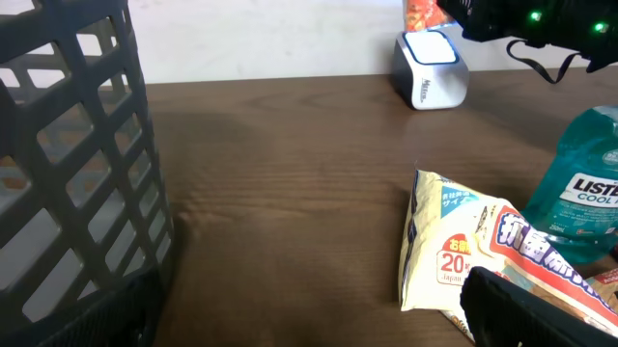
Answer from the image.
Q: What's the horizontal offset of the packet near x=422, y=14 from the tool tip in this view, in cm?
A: It's 14.4 centimetres right.
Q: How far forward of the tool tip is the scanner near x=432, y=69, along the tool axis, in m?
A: 0.390 metres ahead.
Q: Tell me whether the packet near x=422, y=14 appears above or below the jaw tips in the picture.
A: In the picture, the packet near x=422, y=14 is above the jaw tips.
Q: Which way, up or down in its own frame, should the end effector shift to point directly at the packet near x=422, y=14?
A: Move the gripper up.
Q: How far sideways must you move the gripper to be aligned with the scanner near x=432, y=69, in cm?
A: 17.1 centimetres right or so.
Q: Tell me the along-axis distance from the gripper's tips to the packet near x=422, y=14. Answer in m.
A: The packet near x=422, y=14 is 0.382 metres ahead.
